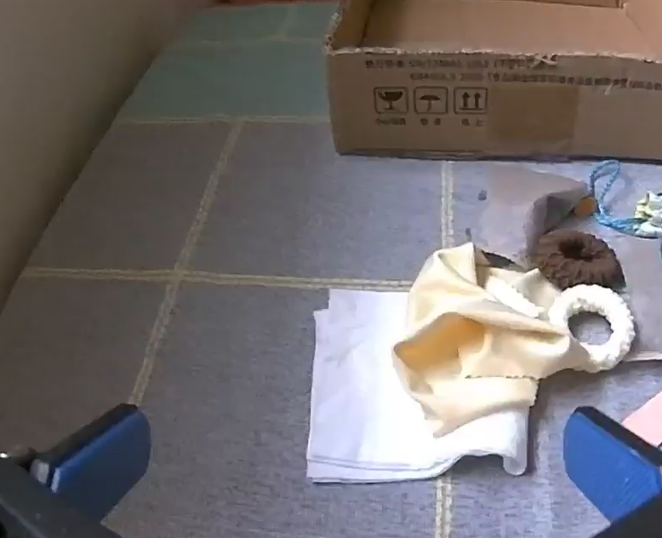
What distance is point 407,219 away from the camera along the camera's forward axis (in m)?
0.371

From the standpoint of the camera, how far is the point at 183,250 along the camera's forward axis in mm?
366

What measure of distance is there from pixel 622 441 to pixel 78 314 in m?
0.303

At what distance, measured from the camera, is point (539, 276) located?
319 millimetres

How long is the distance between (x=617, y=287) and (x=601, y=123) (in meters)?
0.119

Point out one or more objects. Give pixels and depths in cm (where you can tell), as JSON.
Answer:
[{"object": "yellow cloth", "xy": [472, 350], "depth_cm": 27.3}, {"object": "pink plaster", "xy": [661, 414], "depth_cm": 26.1}, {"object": "white tissue", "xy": [366, 414], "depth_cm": 27.6}, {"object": "brown scrunchie", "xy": [579, 258], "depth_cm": 33.0}, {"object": "white scrunchie", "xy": [593, 329]}]

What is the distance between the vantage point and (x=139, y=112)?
480 mm

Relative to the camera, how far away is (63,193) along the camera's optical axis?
43.1 centimetres

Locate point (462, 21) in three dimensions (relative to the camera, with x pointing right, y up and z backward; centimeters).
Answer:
(11.5, 21.8, -52.1)

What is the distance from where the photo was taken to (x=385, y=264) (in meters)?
0.347

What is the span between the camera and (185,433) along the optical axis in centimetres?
28.2

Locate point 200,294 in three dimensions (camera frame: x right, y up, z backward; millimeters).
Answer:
(-71, -14, -342)

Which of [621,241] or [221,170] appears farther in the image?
[221,170]

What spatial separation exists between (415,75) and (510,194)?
0.304ft

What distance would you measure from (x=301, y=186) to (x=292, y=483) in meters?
0.198

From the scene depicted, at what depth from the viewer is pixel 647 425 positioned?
258mm

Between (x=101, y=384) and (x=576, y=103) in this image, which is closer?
(x=101, y=384)

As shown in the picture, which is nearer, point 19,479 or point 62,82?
point 19,479
